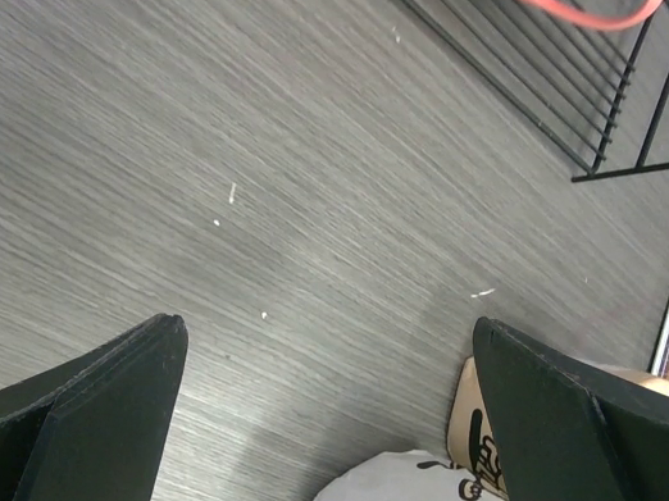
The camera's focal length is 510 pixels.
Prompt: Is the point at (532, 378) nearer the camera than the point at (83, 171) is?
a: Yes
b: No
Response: a

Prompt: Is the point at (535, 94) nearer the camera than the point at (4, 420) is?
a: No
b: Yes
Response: a

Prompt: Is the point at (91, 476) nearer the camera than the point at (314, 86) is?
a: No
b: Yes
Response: b

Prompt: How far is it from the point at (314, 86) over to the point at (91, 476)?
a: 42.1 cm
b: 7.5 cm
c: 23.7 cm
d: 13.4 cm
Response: c

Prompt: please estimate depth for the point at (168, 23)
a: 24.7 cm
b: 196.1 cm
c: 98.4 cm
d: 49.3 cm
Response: a

